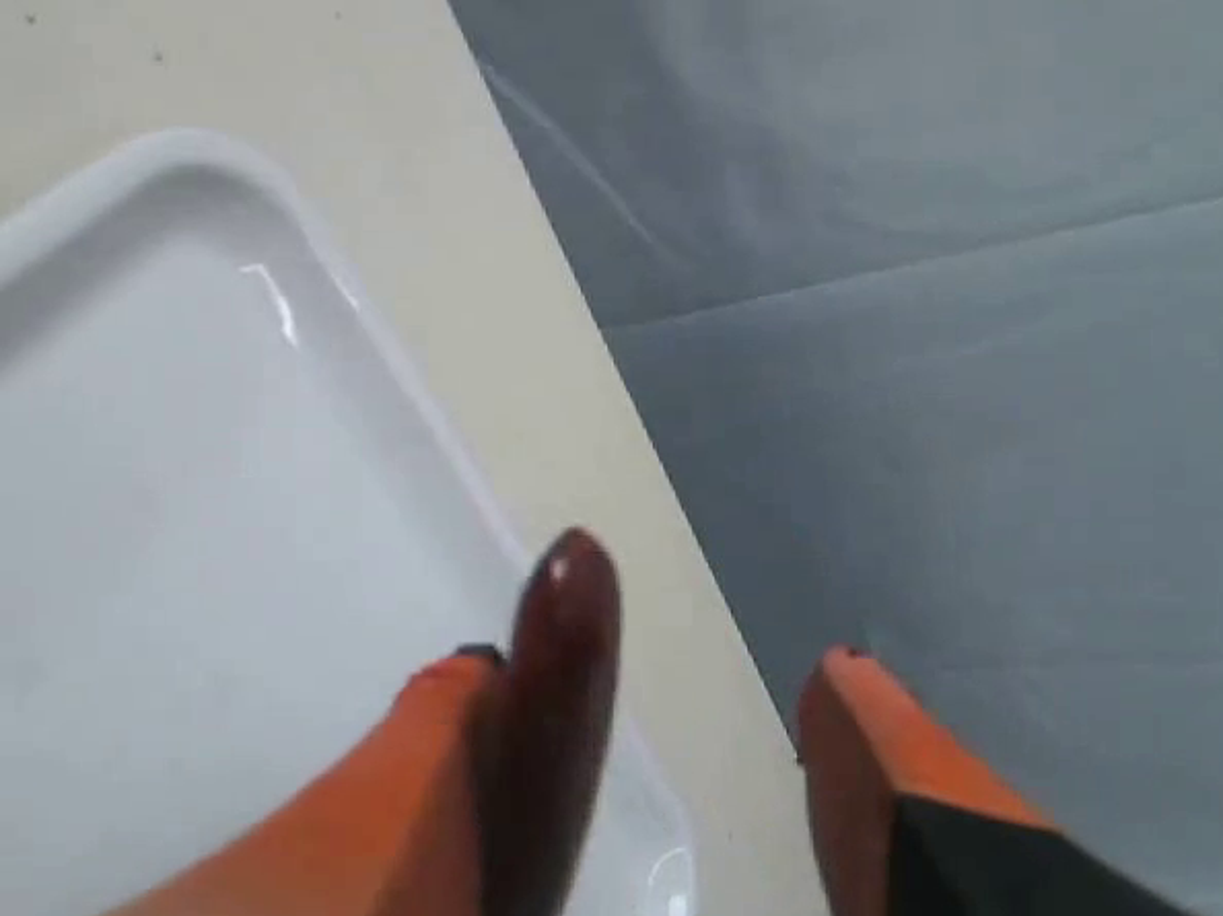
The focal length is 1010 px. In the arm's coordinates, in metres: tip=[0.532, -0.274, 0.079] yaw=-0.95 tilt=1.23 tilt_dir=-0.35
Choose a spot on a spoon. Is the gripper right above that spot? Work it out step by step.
Spoon: pixel (550, 711)
Going straight down, the gripper lands at: (122, 706)
Error right in the picture ≈ -0.019 m (measured in the arm's xy plane; from this camera angle, the point appears right of the landing spot)
Error up in the picture ≈ 0.001 m
Picture right, in the arm's axes = (cos(yaw), sin(yaw)) = (cos(-0.95), sin(-0.95)) = (0.582, -0.813)
Picture up, in the arm's axes = (-sin(yaw), cos(yaw)) = (0.813, 0.582)
Move = error right · picture right + error up · picture up = -0.019 · (0.582, -0.813) + 0.001 · (0.813, 0.582) = (-0.010, 0.016) m
New position = tip + move = (0.532, -0.274) + (-0.010, 0.016) = (0.522, -0.258) m
Distance to move = √((-0.010)² + 0.016²) = 0.019 m
Lined up (within 0.02 m)? 0.019 < 0.02, so yes
